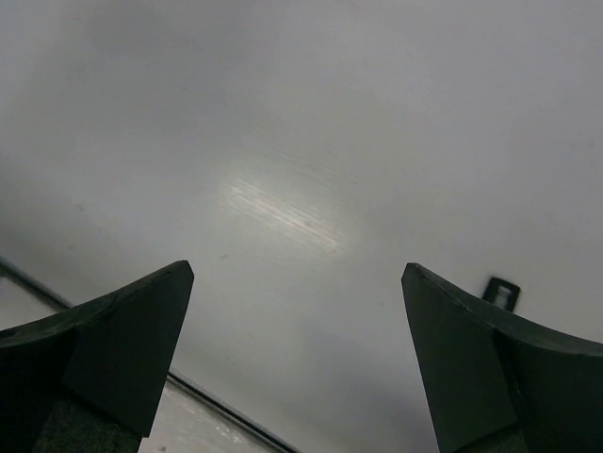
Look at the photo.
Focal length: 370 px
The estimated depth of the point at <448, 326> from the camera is ten centimetres.
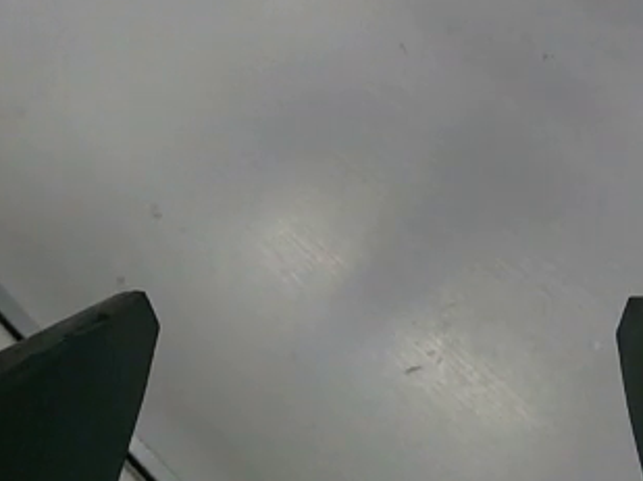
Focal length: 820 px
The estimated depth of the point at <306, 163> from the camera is forty-three centimetres.
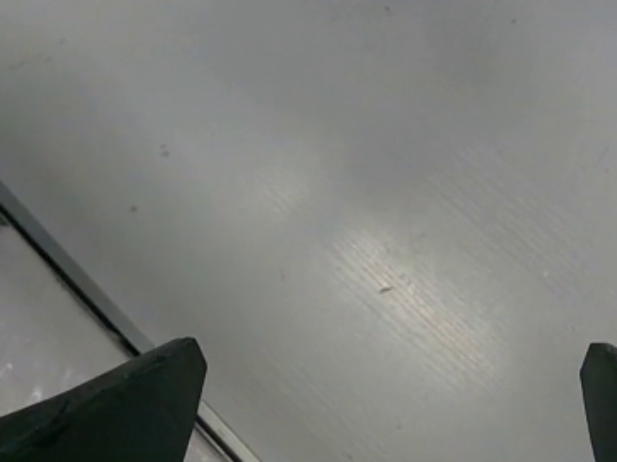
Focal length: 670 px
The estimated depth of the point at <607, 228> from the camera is thirty-three centimetres.
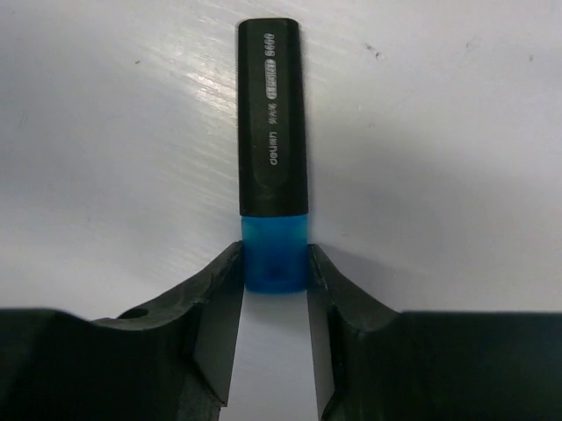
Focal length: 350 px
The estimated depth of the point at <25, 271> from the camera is sixteen centimetres.
